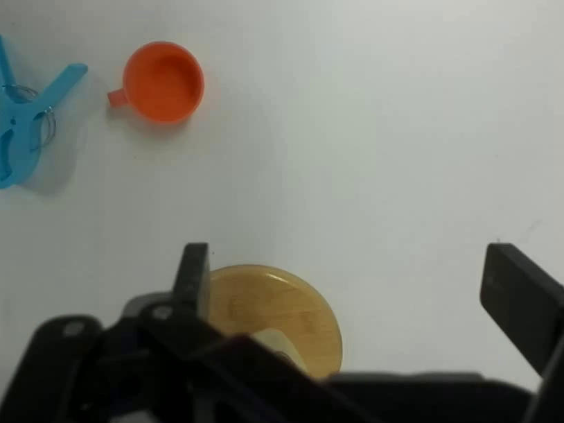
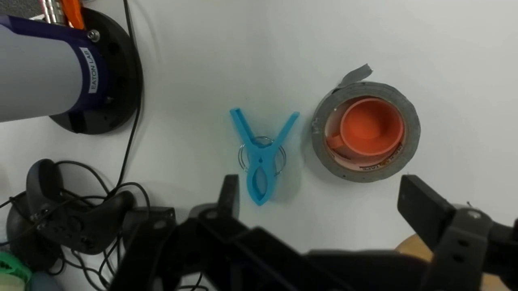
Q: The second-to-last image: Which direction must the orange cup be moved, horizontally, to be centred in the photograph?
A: right
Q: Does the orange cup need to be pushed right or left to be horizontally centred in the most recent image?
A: left
